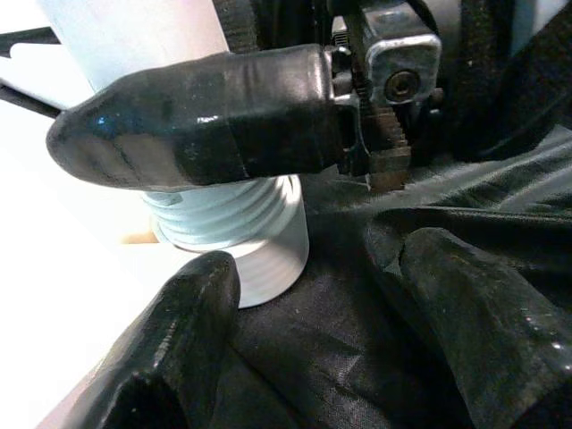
### farther from camera: the corner socket located at (260, 259) than pixel (335, 223)? (yes/no)
no

### Judge whether pixel (278, 376) lies more than 5.4 cm away from the camera. (yes/no)
yes

### What is the distance between the camera and pixel (308, 162), in cm? Roughly is fine. Reply in plain English.
Pixel (308, 162) sits about 7 cm away.

### Pixel (552, 86) is how far from the camera, in cm? Roughly is fine. Reply in plain English.
Its depth is about 7 cm.

